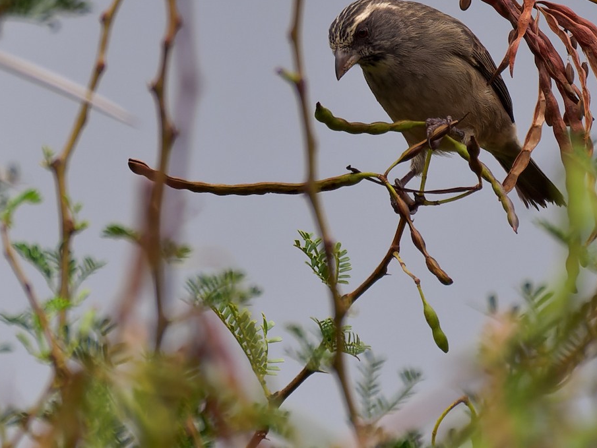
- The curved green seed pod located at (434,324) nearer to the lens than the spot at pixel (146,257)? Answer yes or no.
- No.
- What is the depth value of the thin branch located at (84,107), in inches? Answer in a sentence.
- From where the picture was taken, the thin branch located at (84,107) is about 21.9 inches away.
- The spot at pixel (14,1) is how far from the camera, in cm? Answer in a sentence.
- The distance from the camera to the spot at pixel (14,1) is 52.6 centimetres.
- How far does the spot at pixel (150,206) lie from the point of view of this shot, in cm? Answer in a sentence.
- Seen from the camera, the spot at pixel (150,206) lies at a depth of 49.0 centimetres.
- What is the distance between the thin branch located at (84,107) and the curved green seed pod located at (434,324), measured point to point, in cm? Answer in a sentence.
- From the thin branch located at (84,107) to the curved green seed pod located at (434,324) it is 17.1 centimetres.
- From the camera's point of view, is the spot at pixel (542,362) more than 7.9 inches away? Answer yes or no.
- Yes.
